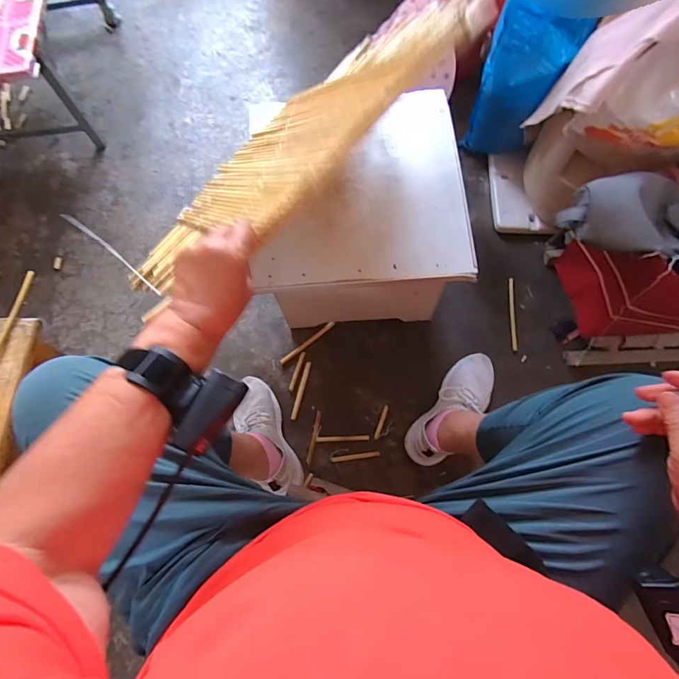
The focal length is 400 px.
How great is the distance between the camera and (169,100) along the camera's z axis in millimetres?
1192

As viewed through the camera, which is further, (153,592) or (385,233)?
(385,233)

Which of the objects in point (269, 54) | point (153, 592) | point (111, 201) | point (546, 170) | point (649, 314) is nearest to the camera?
point (153, 592)

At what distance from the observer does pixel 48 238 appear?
104.8 cm

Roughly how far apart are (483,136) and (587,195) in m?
0.516

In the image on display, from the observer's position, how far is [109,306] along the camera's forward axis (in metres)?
0.978

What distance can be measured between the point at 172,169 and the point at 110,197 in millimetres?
180

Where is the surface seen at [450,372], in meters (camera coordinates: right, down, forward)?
(0.236, 0.071, 0.847)

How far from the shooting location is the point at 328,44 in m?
1.250

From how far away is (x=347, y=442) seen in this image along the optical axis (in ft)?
2.749

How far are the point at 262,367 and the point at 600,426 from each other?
0.661 meters

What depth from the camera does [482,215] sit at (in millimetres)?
1013

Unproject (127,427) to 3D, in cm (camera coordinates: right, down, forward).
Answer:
(-15.3, 6.4, 28.7)

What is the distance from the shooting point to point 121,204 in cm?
107.2

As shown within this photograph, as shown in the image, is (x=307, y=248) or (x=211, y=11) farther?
(x=211, y=11)

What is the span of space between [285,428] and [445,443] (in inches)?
13.25

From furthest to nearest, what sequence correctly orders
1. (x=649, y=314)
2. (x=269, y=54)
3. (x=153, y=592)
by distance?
(x=269, y=54) > (x=649, y=314) > (x=153, y=592)

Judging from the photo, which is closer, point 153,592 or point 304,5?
point 153,592

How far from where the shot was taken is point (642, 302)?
616 millimetres

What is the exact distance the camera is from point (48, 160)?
1.157 m

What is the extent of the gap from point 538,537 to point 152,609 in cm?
39.2

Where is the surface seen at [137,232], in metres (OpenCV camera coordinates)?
(-0.525, -0.277, 1.040)

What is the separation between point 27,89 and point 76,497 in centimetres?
155.7
